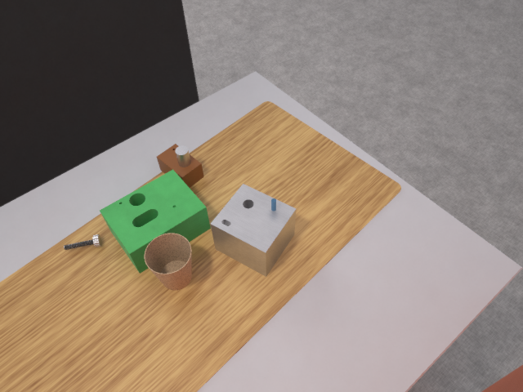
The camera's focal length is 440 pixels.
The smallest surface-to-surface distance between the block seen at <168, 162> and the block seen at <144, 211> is 9mm.
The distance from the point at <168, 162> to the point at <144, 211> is 122mm.
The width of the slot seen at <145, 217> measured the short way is 19mm.
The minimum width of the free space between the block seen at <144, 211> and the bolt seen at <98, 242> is 17mm.
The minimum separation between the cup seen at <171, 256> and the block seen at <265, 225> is 39mm.
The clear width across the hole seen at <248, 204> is 16mm.
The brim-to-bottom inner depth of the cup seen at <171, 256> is 61mm.
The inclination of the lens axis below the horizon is 53 degrees.
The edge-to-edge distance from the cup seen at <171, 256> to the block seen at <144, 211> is 9mm.
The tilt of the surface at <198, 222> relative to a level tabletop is 90 degrees.
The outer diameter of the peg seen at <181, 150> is 21mm.
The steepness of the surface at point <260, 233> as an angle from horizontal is 0 degrees.
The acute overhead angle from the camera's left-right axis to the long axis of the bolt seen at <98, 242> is 14 degrees.
